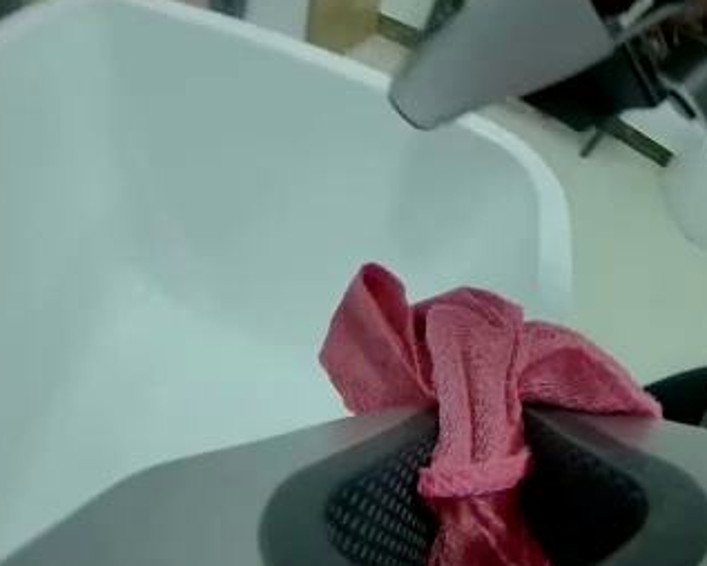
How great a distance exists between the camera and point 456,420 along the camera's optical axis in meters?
0.09

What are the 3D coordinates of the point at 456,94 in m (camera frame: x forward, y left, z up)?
(0.101, -0.032, 0.065)

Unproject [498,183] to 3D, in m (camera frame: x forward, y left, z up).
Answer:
(0.300, -0.140, 0.099)

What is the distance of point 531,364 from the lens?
0.09m

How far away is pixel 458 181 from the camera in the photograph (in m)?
0.33

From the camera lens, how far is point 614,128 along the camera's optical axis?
1.36 m

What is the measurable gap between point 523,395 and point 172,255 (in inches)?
24.96

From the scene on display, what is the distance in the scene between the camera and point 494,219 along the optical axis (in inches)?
12.16

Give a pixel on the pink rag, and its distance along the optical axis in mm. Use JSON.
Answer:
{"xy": [465, 362], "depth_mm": 98}

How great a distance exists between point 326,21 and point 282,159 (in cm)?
106.3

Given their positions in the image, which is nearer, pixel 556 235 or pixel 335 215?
pixel 556 235

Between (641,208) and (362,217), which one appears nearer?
(362,217)

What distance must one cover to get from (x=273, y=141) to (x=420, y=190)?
0.18 metres

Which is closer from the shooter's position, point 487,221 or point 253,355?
point 487,221

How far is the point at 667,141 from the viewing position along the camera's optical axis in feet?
4.04

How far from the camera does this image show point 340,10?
1103 mm

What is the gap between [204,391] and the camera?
1.741 feet

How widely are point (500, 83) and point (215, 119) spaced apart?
406 mm
